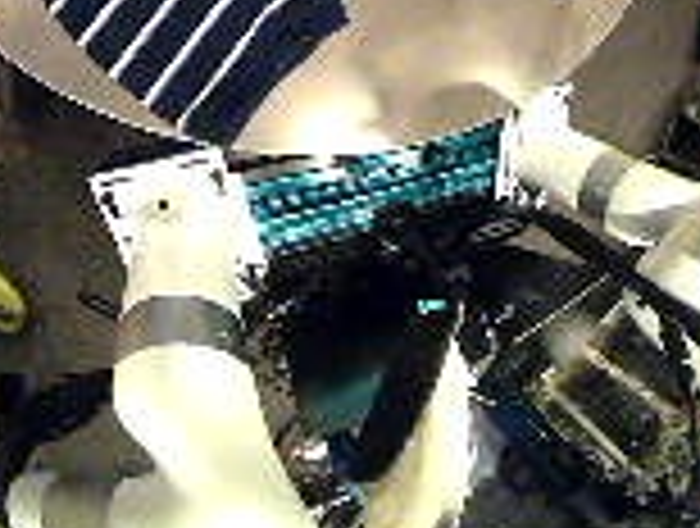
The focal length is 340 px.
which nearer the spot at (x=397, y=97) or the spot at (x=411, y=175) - The spot at (x=397, y=97).
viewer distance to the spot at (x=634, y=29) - 1.146 metres.
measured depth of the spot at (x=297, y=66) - 0.201 metres.
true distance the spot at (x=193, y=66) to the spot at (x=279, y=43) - 0.059 metres.
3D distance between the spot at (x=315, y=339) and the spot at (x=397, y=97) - 0.292 metres.
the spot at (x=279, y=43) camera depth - 0.188 metres.
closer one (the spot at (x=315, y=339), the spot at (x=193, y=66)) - The spot at (x=193, y=66).
